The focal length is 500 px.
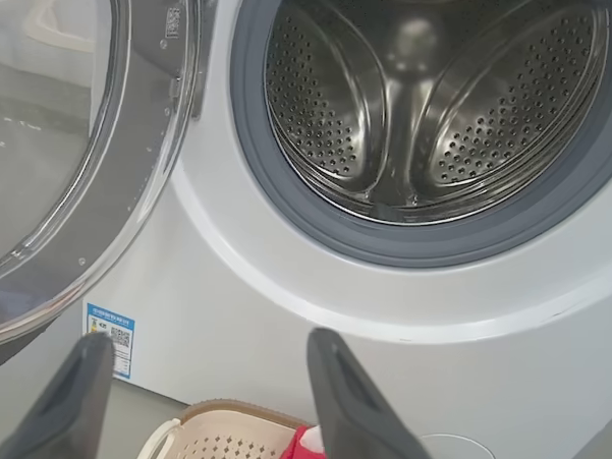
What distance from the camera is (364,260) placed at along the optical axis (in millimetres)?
528

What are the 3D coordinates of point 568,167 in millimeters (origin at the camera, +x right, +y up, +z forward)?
(216, 51, 466)

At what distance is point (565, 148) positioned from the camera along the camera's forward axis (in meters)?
0.48

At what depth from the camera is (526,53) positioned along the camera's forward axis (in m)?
0.70

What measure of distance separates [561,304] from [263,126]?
12.68 inches

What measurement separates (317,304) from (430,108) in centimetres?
35.8

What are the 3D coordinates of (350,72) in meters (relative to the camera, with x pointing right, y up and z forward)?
(0.061, 0.225, 0.760)

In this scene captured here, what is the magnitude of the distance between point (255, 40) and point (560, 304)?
369 mm

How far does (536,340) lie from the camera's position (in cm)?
51.9

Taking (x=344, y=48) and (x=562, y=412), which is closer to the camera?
(x=562, y=412)

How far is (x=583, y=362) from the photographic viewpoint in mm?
523

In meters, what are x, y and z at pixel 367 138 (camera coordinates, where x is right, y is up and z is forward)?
(0.088, 0.136, 0.797)

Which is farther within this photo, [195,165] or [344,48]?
[344,48]

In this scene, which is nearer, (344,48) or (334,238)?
(334,238)

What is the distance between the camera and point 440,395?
56.8 cm

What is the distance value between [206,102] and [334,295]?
243 millimetres

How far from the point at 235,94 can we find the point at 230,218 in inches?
5.07

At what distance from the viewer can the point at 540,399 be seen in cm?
55.0

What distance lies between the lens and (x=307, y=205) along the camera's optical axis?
20.22 inches

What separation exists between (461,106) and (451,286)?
32.6 cm

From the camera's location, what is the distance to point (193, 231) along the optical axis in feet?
1.71
